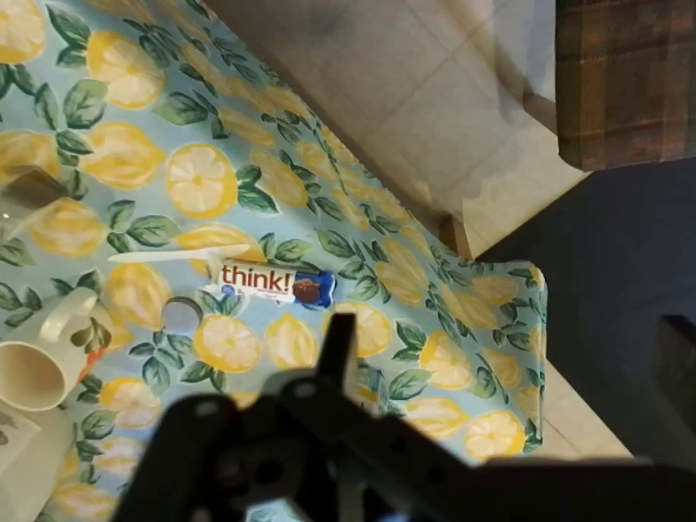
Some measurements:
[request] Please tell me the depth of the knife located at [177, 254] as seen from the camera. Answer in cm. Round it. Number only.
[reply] 60
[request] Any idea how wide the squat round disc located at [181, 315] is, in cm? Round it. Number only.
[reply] 4
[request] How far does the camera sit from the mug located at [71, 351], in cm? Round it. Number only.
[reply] 55
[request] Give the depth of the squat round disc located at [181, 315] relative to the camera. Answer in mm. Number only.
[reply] 631
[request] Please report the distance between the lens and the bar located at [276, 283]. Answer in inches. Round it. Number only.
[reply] 23
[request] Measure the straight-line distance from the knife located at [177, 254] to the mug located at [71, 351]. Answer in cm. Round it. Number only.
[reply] 14
